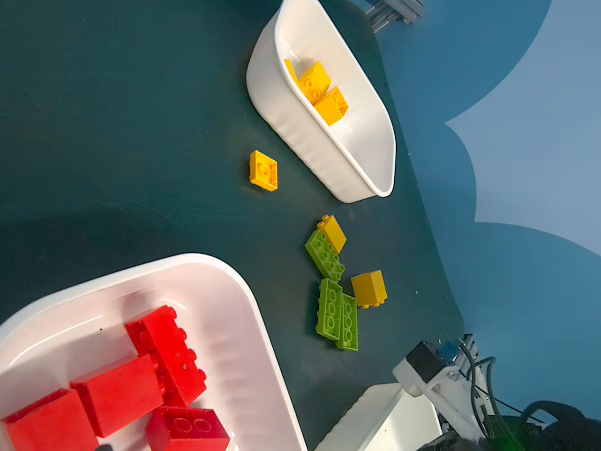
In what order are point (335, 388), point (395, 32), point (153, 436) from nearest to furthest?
1. point (153, 436)
2. point (335, 388)
3. point (395, 32)

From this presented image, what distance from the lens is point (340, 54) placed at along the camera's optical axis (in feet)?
1.551

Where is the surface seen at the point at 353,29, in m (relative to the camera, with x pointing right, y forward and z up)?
(0.098, 0.673, 0.343)

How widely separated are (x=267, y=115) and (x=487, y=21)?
1.827ft

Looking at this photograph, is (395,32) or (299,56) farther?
(395,32)

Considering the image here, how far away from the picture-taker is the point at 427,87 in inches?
29.97

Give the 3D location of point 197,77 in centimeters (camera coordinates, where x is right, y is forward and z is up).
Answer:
(-10.2, 33.6, 13.3)

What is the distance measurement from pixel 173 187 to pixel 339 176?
0.716 ft

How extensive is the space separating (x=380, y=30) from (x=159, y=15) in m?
0.605

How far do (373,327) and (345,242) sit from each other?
12.0cm

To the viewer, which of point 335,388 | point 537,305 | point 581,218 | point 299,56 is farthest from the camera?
point 537,305

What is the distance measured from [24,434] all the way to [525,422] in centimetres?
33.9

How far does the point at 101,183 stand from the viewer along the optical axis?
0.778 feet

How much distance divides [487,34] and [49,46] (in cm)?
73.8

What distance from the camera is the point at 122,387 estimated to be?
18.3 cm

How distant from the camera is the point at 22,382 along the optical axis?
0.568ft

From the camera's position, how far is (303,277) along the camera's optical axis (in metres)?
0.380

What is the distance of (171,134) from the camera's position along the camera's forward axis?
294 mm

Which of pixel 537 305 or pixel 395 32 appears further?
pixel 395 32

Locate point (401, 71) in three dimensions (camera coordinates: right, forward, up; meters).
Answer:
(0.221, 0.784, 0.313)

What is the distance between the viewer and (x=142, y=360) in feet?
0.643

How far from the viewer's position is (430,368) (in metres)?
0.318
